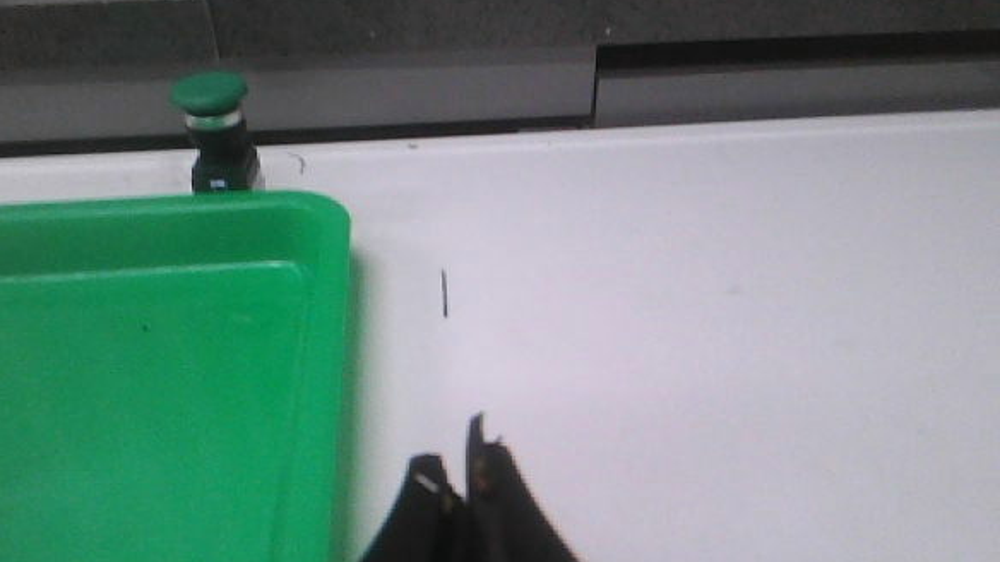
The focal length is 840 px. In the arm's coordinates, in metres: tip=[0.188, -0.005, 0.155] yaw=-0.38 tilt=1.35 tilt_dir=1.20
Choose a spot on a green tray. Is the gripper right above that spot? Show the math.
Green tray: pixel (95, 410)
Spot straight below the gripper: below the picture
Error right in the picture ~ -0.152 m
Error up in the picture ~ 0.173 m
Picture right, in the arm's axes = (cos(yaw), sin(yaw)) = (cos(-0.38), sin(-0.38)) = (0.929, -0.371)
Picture up, in the arm's axes = (-sin(yaw), cos(yaw)) = (0.371, 0.929)
Move = error right * picture right + error up * picture up = -0.152 * (0.929, -0.371) + 0.173 * (0.371, 0.929) = (-0.077, 0.217) m
Target = tip + move = (0.188, -0.005) + (-0.077, 0.217) = (0.111, 0.212) m
Length of the move = sqrt((-0.077)**2 + 0.217**2) = 0.230 m
Lined up (within 0.02 m)? 0.230 >= 0.02, so no
